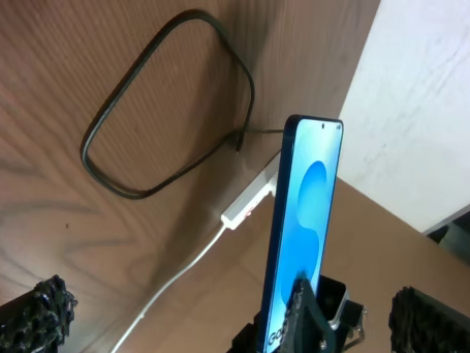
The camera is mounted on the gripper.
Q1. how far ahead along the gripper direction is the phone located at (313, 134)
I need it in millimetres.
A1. 127

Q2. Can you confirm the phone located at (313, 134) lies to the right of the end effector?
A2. yes

